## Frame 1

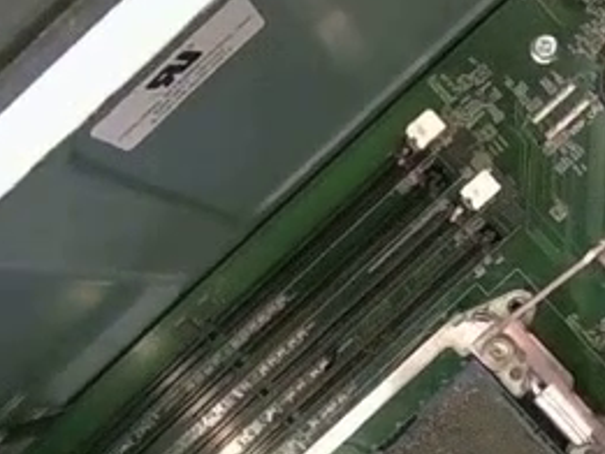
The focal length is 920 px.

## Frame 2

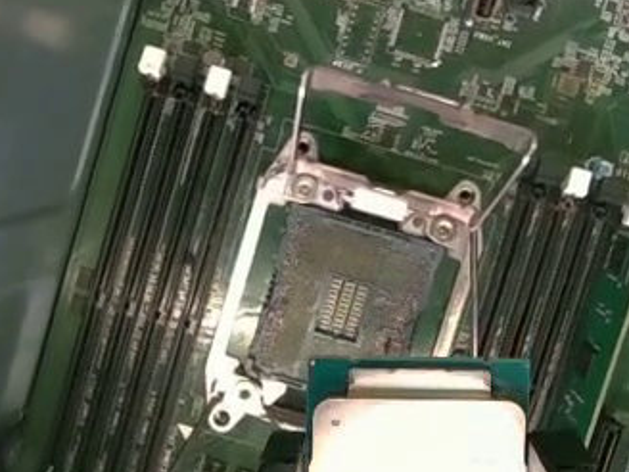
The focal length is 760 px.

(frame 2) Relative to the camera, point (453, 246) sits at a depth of 24.9 cm.
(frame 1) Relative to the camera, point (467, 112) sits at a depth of 25.1 cm.
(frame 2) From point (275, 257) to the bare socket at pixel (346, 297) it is 2.7 cm.
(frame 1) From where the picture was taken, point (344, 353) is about 24.9 cm away.
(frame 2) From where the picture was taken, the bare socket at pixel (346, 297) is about 25.3 cm away.
